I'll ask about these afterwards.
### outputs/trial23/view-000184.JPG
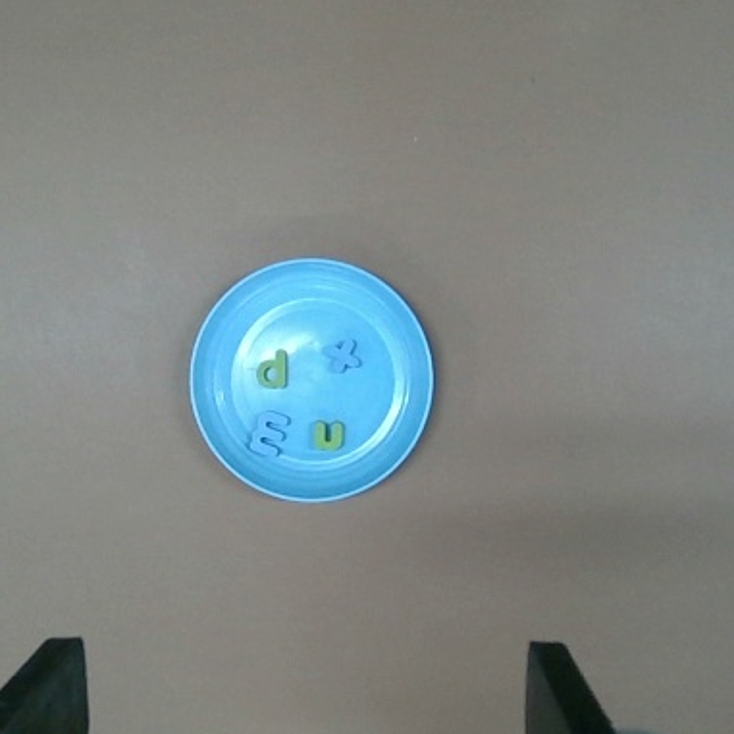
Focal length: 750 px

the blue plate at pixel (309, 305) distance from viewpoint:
631 mm
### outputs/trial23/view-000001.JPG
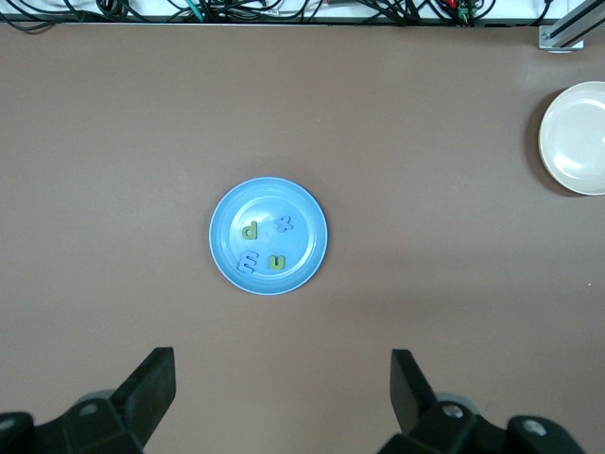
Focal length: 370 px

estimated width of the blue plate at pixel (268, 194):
201 mm
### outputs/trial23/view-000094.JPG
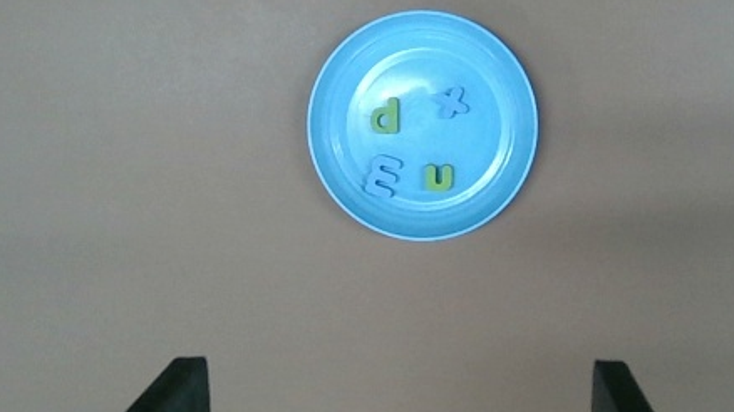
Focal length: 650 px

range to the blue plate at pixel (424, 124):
583 mm
